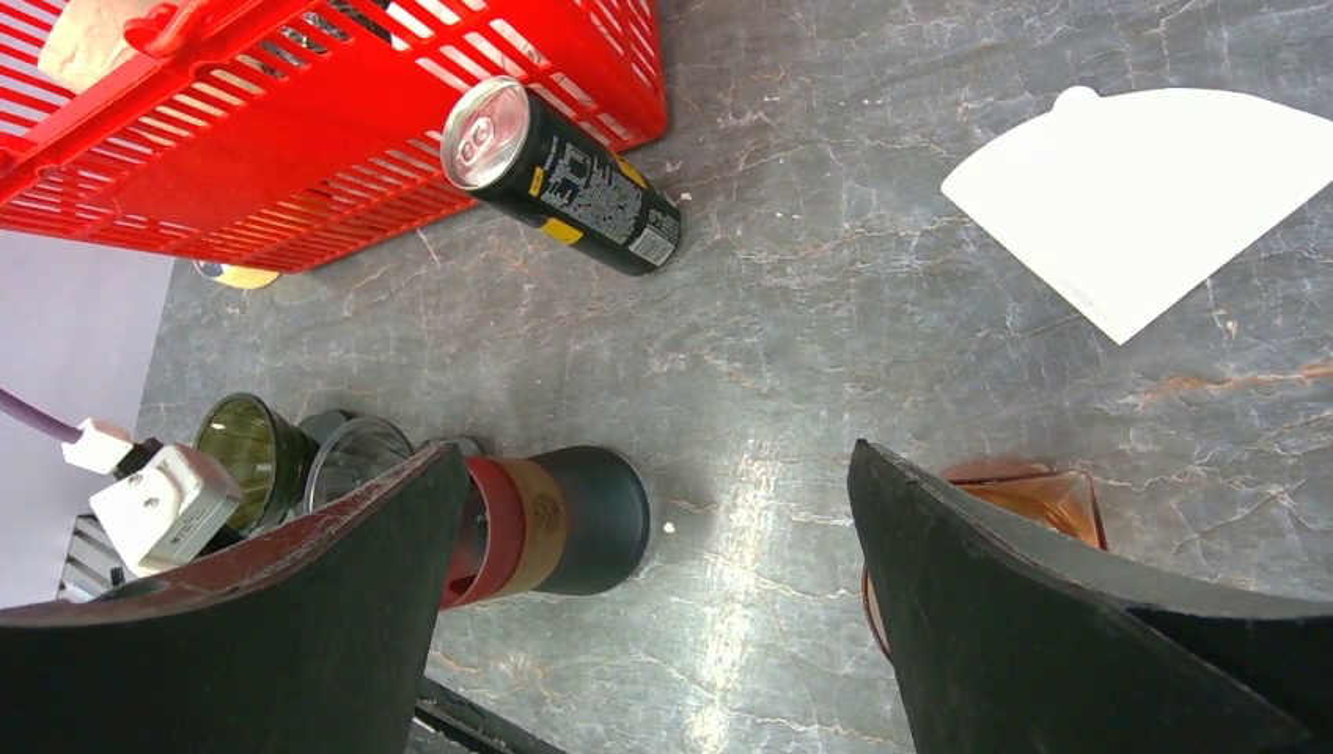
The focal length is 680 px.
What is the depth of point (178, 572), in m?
0.081
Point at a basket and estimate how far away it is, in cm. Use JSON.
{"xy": [242, 153], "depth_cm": 37.6}
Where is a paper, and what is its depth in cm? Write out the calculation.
Location: (1140, 181)
Edge pixels: (1084, 88), (1221, 264)
Span in pixels = √((1221 − 1084)² + (264 − 88)²) = 223 px
True span ≈ 10.4 cm
Distance from the camera = focal length × true span ÷ span in pixels = 680 × 10.4 ÷ 223 = 31.7 cm
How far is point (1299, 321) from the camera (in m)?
0.277
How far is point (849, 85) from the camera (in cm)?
38.4
